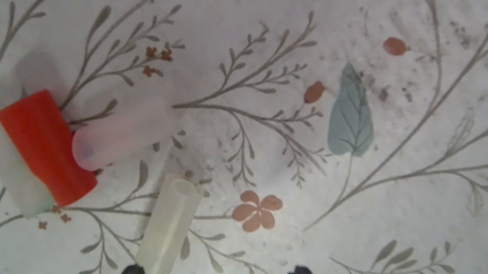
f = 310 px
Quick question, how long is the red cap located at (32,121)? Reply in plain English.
The true length of the red cap located at (32,121), not its pixel size, is 3.7 cm.
